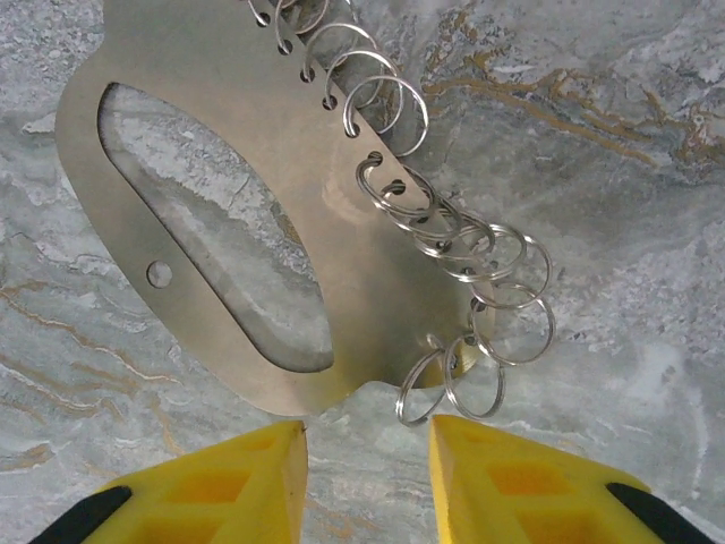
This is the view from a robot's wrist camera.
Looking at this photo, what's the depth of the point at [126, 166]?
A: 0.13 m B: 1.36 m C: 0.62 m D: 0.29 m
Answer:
A: 0.13 m
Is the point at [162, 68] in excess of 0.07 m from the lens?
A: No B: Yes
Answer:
B: Yes
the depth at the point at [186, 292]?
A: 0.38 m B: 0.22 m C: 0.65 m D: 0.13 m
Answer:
D: 0.13 m
